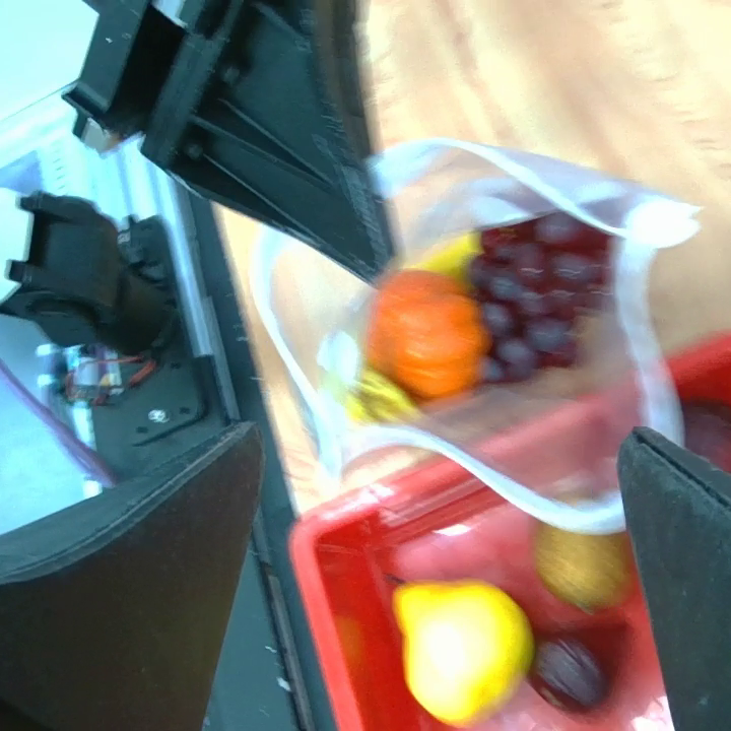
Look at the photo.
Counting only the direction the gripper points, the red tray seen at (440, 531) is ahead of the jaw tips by 112mm.
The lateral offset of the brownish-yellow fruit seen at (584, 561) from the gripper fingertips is 83mm right.
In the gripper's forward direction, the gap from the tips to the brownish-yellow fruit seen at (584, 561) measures 67mm.
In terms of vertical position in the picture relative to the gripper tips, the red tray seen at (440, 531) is further down.
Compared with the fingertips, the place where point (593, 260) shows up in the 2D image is higher.
